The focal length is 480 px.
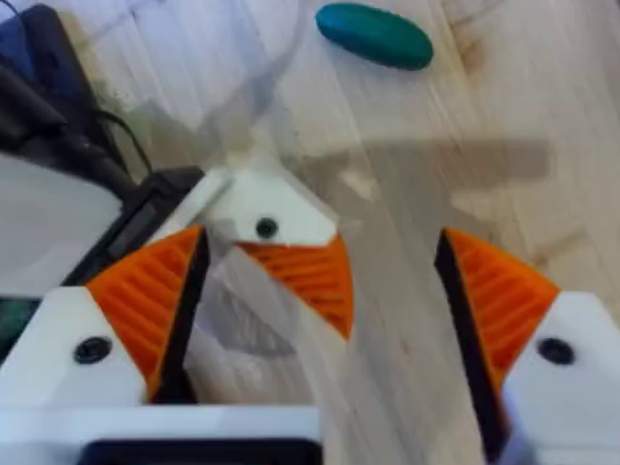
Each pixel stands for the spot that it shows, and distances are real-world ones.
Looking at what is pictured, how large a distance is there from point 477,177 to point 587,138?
8.6 centimetres

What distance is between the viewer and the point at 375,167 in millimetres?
387

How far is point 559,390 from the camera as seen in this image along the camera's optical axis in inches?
4.42

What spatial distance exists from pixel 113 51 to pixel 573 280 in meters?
0.420

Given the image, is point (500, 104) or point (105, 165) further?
point (500, 104)

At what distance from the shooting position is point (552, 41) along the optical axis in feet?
1.162

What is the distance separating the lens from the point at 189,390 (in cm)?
44.6

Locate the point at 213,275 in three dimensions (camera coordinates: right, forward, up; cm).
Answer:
(-8.5, 42.2, -3.8)

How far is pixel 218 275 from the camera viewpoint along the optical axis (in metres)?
0.421

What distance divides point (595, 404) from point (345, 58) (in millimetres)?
322

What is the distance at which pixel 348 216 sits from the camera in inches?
15.62

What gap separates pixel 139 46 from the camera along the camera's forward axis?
39.5 cm

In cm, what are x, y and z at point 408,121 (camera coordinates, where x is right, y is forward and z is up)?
(7.8, 37.7, 8.8)

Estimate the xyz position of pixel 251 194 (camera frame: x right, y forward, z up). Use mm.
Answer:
(-26, 213, 17)

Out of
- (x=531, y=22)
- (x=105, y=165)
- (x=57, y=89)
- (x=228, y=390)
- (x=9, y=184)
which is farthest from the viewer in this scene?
(x=228, y=390)

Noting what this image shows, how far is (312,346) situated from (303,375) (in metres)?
0.029

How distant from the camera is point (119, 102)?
1.332ft

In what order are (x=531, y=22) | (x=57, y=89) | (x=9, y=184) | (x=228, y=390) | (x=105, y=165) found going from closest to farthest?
(x=9, y=184) → (x=105, y=165) → (x=531, y=22) → (x=57, y=89) → (x=228, y=390)

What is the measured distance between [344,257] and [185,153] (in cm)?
22.9

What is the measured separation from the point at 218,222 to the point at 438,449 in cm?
32.1

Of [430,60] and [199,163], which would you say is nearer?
[430,60]

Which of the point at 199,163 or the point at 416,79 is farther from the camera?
the point at 199,163

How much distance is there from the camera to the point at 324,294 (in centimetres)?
23.3
